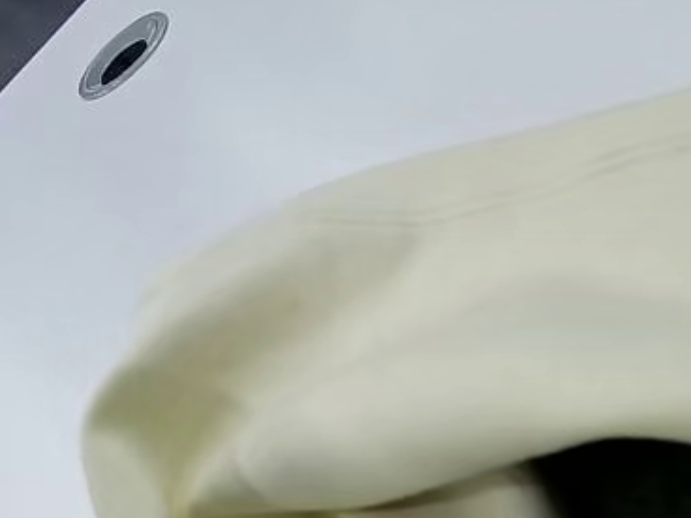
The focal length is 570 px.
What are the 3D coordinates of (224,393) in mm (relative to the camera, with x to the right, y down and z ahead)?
(-25, 27, 111)

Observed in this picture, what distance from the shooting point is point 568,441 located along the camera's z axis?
76mm

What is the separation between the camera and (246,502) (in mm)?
92

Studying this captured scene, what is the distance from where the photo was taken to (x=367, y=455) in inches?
3.37

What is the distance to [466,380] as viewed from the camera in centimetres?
8.5

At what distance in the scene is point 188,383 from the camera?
116 mm

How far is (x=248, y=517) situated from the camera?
91 millimetres

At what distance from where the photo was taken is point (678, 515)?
0.063 meters

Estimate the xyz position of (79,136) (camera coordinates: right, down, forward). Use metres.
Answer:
(-0.152, -0.070, 0.322)

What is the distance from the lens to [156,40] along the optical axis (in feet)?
1.068

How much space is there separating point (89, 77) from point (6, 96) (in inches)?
5.15

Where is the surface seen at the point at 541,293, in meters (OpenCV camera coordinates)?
(0.032, 0.006, 0.097)

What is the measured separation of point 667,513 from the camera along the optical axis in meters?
0.064

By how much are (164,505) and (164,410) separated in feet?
0.070

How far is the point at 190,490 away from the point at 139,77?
284 millimetres
